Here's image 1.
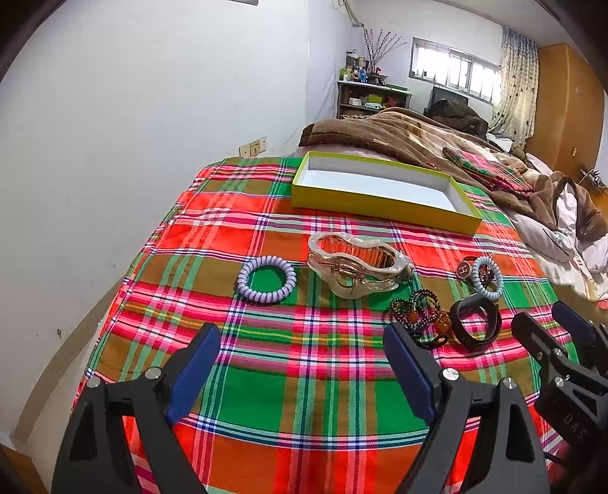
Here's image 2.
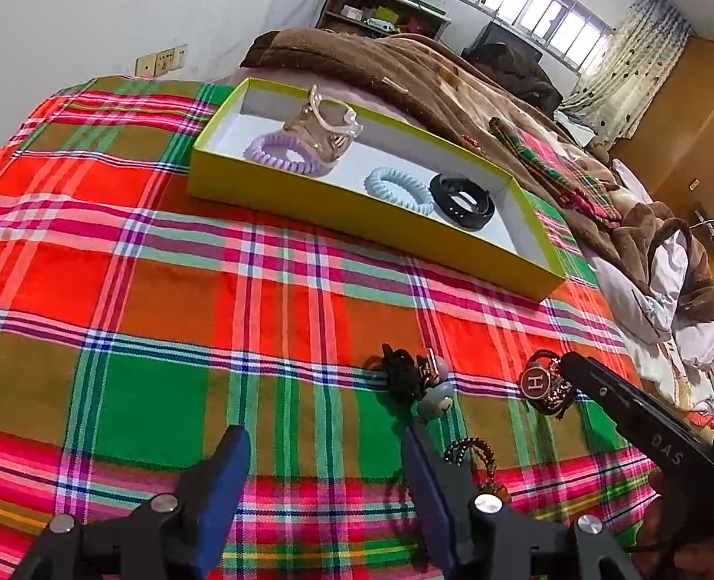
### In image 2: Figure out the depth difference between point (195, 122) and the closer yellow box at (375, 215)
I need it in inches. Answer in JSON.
{"answer_in": 1.7}

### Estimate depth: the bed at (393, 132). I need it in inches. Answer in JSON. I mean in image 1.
{"answer_in": 25.7}

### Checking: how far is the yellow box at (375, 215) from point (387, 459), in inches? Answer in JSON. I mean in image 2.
{"answer_in": 5.3}

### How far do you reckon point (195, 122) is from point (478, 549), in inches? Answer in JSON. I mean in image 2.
{"answer_in": 12.5}

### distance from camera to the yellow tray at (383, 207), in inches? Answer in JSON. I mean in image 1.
{"answer_in": 11.1}

